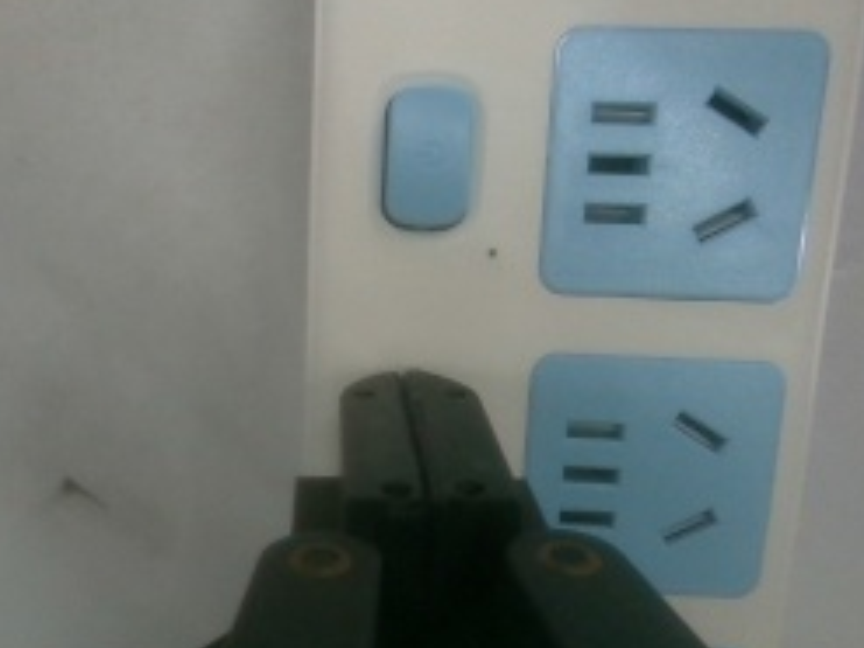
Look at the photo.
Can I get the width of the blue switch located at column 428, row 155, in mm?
12mm
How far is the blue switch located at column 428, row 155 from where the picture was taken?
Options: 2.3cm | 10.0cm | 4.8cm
10.0cm
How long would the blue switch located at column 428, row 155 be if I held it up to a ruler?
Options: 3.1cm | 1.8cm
1.8cm
